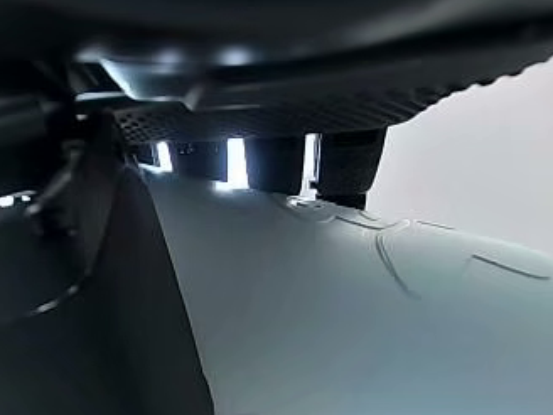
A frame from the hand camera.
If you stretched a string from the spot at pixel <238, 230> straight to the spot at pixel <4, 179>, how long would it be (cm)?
4.4 centimeters
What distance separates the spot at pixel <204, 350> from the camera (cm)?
8.2 centimeters
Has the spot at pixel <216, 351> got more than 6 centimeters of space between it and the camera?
yes
